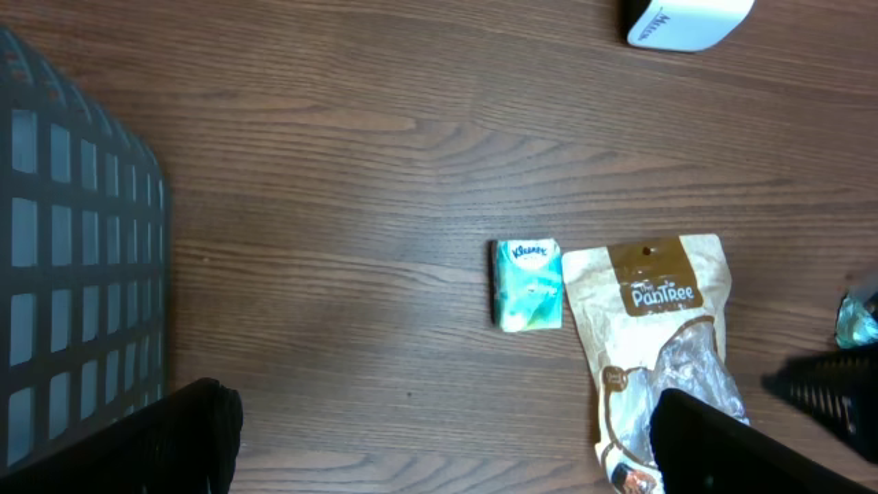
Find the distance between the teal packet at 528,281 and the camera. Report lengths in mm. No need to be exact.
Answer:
355
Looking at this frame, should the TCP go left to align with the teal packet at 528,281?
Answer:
No
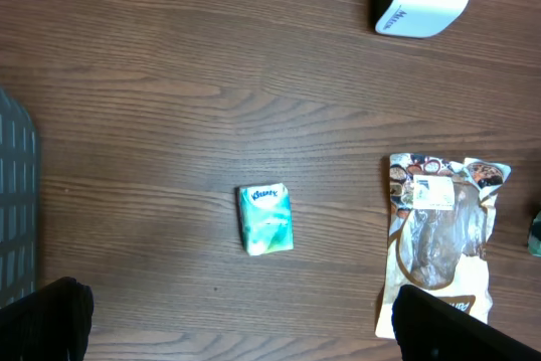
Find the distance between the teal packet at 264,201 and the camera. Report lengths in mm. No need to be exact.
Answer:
358
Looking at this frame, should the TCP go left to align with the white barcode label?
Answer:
No
